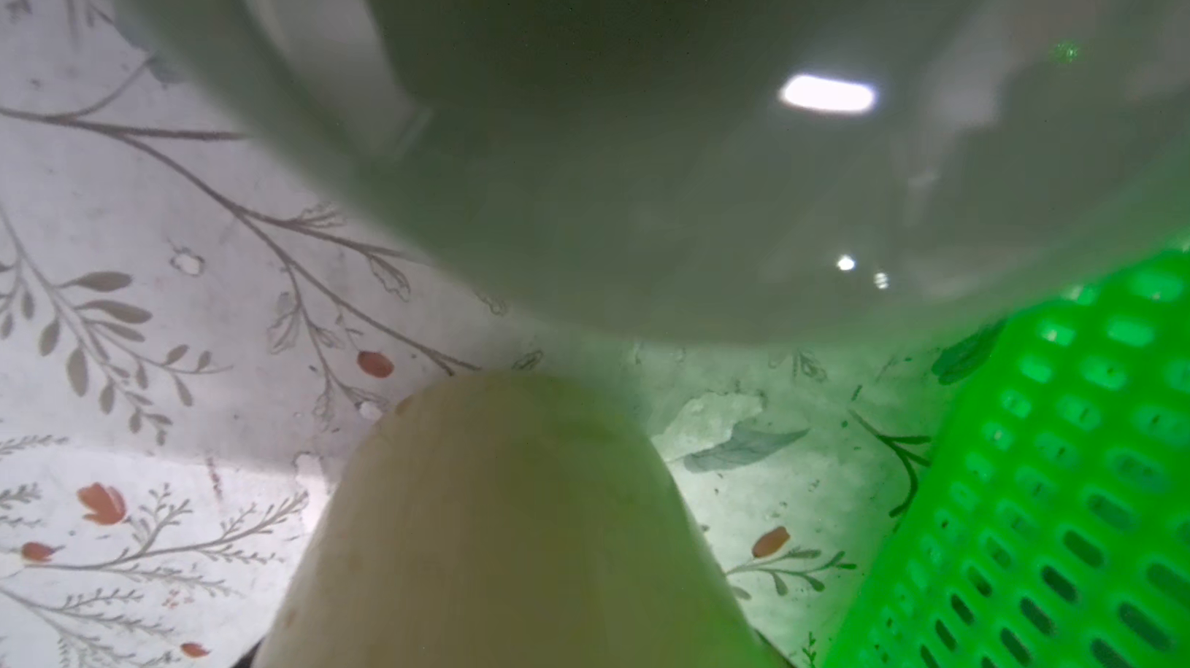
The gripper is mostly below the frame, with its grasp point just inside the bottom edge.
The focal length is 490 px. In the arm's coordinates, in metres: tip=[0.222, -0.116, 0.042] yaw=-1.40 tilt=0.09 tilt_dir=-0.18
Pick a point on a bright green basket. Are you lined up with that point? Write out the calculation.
Bright green basket: pixel (1042, 663)
Where the gripper would land: (524, 526)
Offset right in the image ~ 0.092 m
Offset up in the image ~ 0.005 m (measured parallel to the ground, though from here the point appears below the landing spot)
Image right, in the arm's axes = (cos(yaw), sin(yaw)) = (cos(-1.40), sin(-1.40)) = (0.170, -0.985)
Image up, in the arm's axes = (-sin(yaw), cos(yaw)) = (0.985, 0.170)
Move = offset right * image right + offset up * image up = 0.092 * (0.170, -0.985) + 0.005 * (0.985, 0.170) = (0.021, -0.090) m
Target = tip + move = (0.222, -0.116) + (0.021, -0.090) = (0.243, -0.206) m
Length of the move = sqrt(0.021**2 + (-0.090)**2) = 0.092 m
Lined up (within 0.02 m)? 0.092 >= 0.02, so no
